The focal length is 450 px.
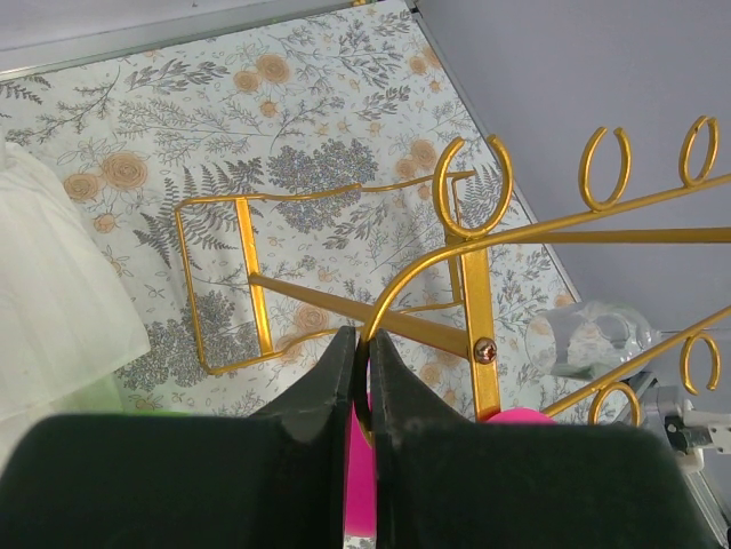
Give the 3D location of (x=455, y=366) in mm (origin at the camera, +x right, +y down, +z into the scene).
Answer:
(108, 107, 553)

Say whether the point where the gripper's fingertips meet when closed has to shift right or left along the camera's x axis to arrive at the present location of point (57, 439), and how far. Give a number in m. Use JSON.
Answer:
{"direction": "left", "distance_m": 0.019}

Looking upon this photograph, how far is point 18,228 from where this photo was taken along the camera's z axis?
13.36 inches

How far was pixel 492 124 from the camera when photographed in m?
0.689

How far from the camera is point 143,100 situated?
454 mm

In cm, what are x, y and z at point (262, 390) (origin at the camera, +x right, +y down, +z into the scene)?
(-10.7, 11.0, 44.5)

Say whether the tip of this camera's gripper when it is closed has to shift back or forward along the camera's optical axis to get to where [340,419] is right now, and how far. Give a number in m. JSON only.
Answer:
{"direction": "back", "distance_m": 0.072}

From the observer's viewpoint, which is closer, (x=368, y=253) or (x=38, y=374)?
(x=38, y=374)

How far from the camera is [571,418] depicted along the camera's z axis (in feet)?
2.026

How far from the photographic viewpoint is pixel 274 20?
0.552m

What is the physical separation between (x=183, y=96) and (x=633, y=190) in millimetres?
578

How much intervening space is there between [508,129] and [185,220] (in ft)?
1.656

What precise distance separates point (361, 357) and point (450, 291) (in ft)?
1.523

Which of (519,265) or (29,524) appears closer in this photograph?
(29,524)

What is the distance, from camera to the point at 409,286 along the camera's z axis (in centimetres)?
54.9

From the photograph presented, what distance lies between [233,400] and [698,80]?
60.9cm

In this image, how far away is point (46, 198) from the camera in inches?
13.96

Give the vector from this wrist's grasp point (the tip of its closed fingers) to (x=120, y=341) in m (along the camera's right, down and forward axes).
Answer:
(-0.211, 0.034, 0.232)

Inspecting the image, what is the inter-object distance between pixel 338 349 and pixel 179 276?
0.361 meters

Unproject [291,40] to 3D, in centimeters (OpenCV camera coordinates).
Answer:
(-9.6, -29.9, 55.1)

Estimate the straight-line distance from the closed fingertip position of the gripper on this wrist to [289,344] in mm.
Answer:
330

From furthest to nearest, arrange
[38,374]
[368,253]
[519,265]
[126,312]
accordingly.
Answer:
[519,265] → [368,253] → [126,312] → [38,374]

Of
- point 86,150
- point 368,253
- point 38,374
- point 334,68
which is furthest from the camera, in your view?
point 334,68

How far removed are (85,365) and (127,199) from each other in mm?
162

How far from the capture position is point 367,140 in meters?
0.569

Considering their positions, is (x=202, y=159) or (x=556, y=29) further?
(x=556, y=29)

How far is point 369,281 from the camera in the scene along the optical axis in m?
0.525
